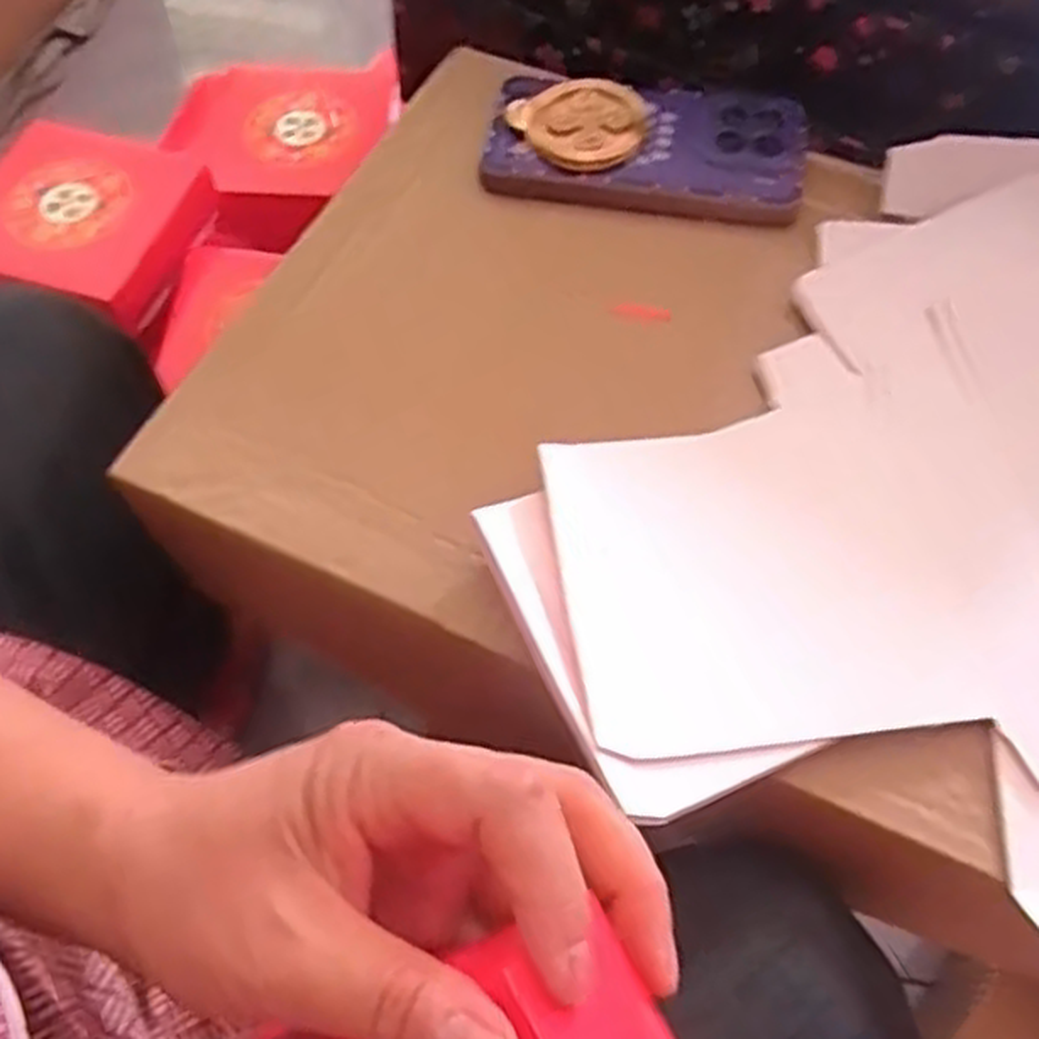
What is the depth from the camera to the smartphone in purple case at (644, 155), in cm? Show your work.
Opposite edges: (489, 131), (805, 166)
Physical size parallel to the image plane ≈ 15.4 cm
Size in the image = sqrt((805 - 489)^2 + (166 - 131)^2) = 318 px
Focal length ≈ 1010 px
Depth = focal length * physical size / size in the image = 1010 * 15.4 / 318 = 48.9 cm
